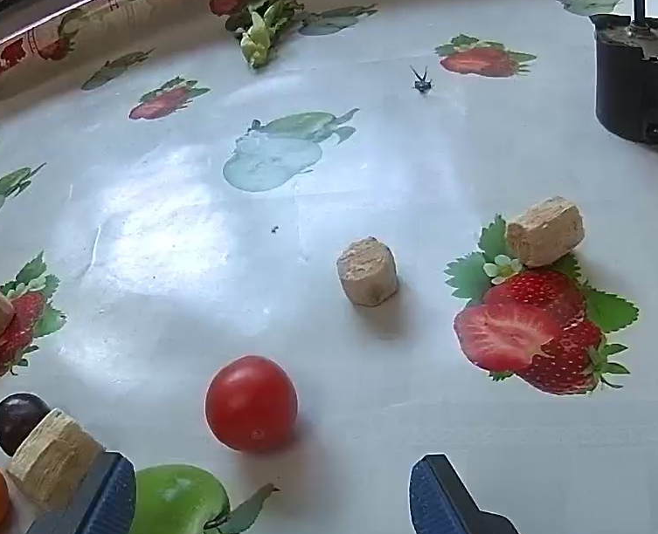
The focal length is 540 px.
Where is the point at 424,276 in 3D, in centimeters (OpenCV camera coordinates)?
(4.0, 0.4, 22.6)

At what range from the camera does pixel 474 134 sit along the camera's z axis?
301 millimetres

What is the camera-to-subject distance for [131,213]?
31.6 cm

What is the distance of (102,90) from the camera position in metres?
0.528

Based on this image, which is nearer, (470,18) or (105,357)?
(105,357)

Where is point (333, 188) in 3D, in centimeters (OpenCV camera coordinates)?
(0.3, -4.2, 28.7)

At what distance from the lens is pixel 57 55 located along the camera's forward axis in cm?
62.3

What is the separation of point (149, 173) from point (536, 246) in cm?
25.4

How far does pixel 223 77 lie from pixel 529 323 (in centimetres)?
36.0

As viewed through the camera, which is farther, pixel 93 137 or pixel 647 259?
pixel 93 137

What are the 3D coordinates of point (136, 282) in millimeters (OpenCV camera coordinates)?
(-98, 7, 264)

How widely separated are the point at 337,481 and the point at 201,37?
0.554 metres

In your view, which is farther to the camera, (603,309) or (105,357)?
(105,357)

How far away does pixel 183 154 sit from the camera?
35.6cm

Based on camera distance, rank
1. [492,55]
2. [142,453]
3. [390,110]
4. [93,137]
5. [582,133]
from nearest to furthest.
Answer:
[142,453] < [582,133] < [390,110] < [492,55] < [93,137]

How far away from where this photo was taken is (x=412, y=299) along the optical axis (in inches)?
8.55

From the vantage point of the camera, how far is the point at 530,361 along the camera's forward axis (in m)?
0.184

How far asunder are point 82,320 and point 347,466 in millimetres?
160

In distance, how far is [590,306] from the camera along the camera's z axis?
0.196m

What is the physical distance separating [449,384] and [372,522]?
0.057 meters

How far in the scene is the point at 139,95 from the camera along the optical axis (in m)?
0.475

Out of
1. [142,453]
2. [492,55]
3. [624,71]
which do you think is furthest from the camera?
[492,55]

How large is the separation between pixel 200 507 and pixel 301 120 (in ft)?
0.858
